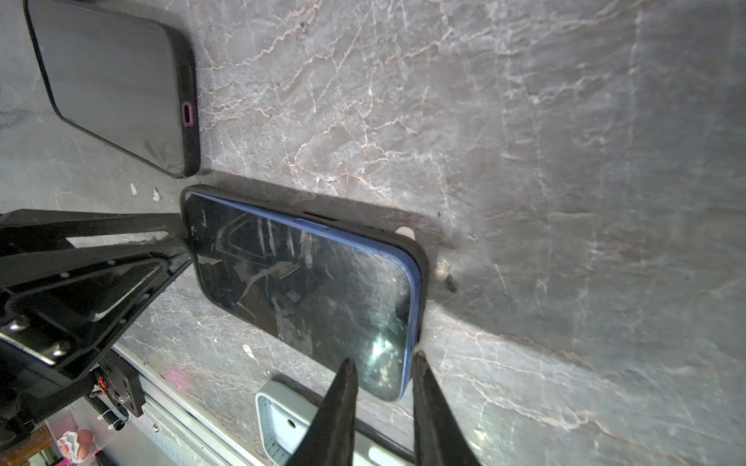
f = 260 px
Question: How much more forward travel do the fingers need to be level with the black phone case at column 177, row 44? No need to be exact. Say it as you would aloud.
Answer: ninety-one millimetres

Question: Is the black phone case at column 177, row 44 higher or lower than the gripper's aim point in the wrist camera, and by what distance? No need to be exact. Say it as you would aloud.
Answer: one hundred three millimetres up

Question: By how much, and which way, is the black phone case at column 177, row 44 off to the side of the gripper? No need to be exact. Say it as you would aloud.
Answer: ninety-eight millimetres to the left

